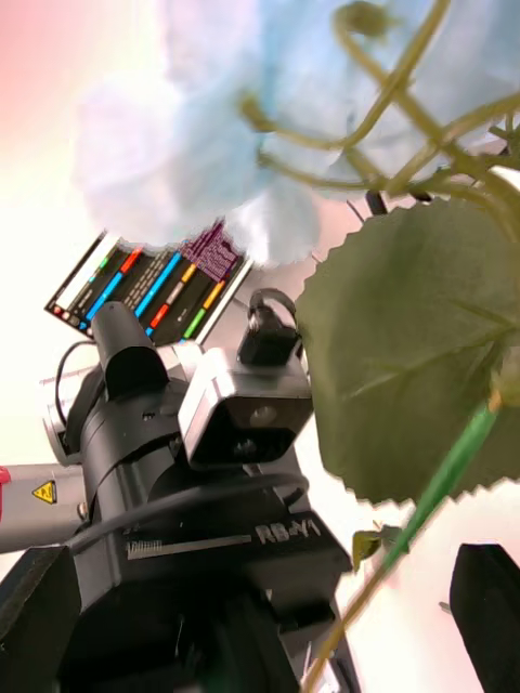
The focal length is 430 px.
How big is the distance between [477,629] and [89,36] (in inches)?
91.27

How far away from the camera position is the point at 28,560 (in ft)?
0.289

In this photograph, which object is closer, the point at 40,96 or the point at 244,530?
the point at 244,530

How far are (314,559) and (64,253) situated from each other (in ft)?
6.394

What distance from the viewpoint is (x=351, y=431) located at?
4.90 inches

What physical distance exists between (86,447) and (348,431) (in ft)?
0.559

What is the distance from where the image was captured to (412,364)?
0.381ft

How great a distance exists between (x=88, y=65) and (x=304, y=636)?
2236 mm

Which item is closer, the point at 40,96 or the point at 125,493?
the point at 125,493

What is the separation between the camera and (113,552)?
0.140m

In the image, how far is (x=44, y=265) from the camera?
72.01 inches

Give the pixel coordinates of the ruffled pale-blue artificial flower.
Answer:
(218,142)

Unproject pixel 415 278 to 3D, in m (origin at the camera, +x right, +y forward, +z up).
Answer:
(0.045, 0.120, 0.020)

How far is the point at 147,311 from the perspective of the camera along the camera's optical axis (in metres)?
1.888

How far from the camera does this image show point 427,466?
0.401ft

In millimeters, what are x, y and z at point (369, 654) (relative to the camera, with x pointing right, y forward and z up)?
(143, 520, -379)

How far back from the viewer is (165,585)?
13.9 centimetres

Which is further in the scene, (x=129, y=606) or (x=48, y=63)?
(x=48, y=63)
